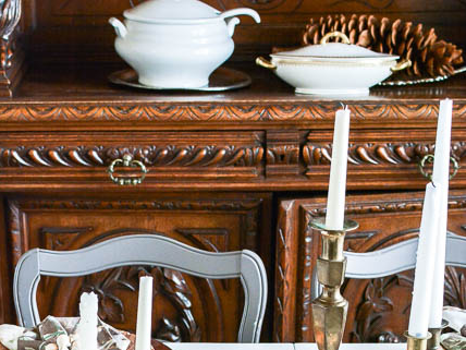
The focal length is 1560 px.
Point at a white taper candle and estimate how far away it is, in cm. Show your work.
Pixel: (442, 221)
Edge pixels: (436, 326), (444, 99)
Size in the image = sqrt((444 - 436)**2 + (326 - 99)**2) = 227 px
Actual size ~ 28.7 cm
Depth = focal length * actual size / size in the image = 1560 * 28.7 / 227 = 197.2 cm
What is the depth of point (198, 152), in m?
3.113
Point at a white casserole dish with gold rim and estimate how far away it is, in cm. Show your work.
Pixel: (333, 68)
Edge pixels: (257, 62), (405, 68)
Size in the image = sqrt((405 - 257)**2 + (68 - 62)**2) = 148 px
Actual size ~ 29.7 cm
Depth = focal length * actual size / size in the image = 1560 * 29.7 / 148 = 313.1 cm
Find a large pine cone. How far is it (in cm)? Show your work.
Pixel: (391, 40)
Edge pixels: (309, 21), (463, 60)
Size in the image = sqrt((463 - 309)**2 + (60 - 21)**2) = 159 px
Actual size ~ 33.6 cm
Depth = focal length * actual size / size in the image = 1560 * 33.6 / 159 = 329.7 cm
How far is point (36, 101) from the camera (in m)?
3.061
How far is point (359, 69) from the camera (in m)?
3.111
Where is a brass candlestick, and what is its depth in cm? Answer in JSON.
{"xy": [329, 330], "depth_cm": 205.7}
